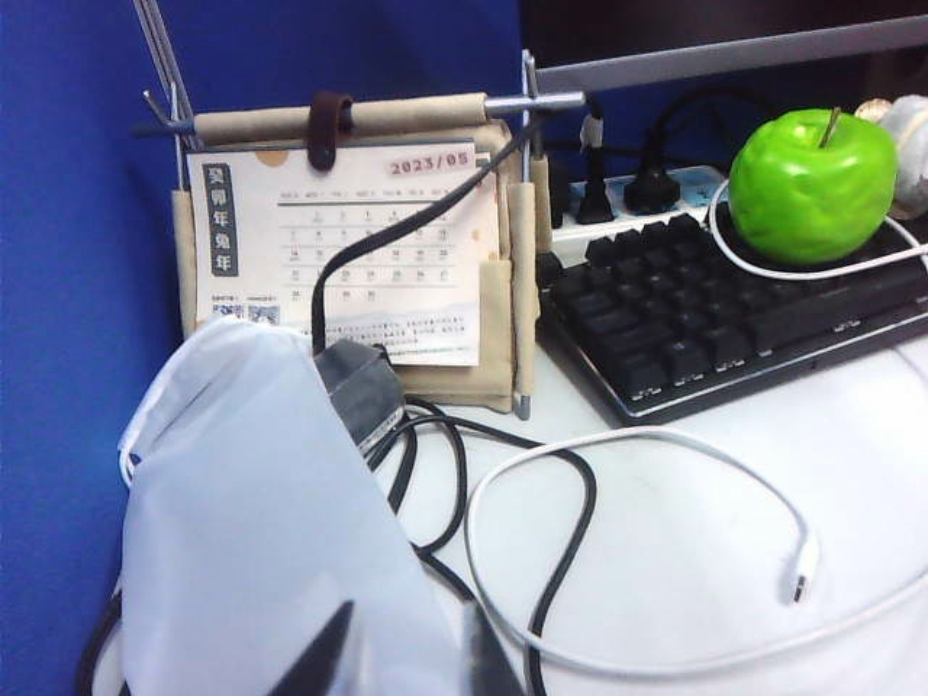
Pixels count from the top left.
### How far is the desk calendar from my fingertips? Use inches. Round it.
About 12 in

